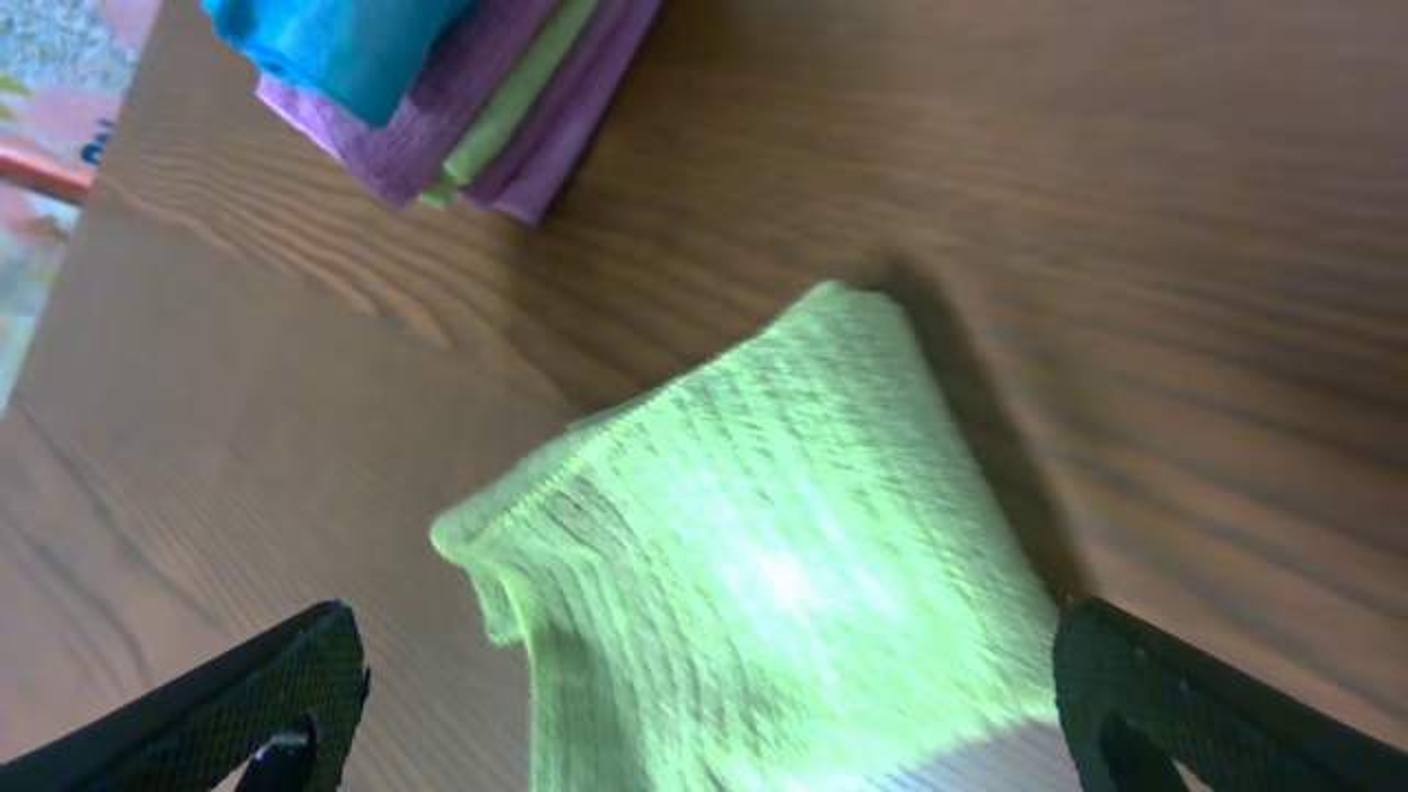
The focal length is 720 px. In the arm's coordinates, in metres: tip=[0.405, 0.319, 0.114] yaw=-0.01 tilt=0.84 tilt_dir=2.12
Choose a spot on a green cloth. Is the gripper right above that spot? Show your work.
Green cloth: pixel (740, 557)
Where the gripper would land: (892, 621)
Offset right in the picture: about -0.039 m
Offset up in the picture: about 0.016 m
Picture right, in the arm's axes = (cos(yaw), sin(yaw)) = (cos(-0.01), sin(-0.01)) = (1.000, -0.010)
Picture up, in the arm's axes = (-sin(yaw), cos(yaw)) = (0.010, 1.000)
Move = offset right * picture right + offset up * picture up = -0.039 * (1.000, -0.010) + 0.016 * (0.010, 1.000) = (-0.039, 0.016) m
New position = tip + move = (0.405, 0.319) + (-0.039, 0.016) = (0.366, 0.335) m
Length of the move = sqrt((-0.039)^2 + 0.016^2) = 0.042 m
Lined up (within 0.02 m)? 0.042 >= 0.02, so no
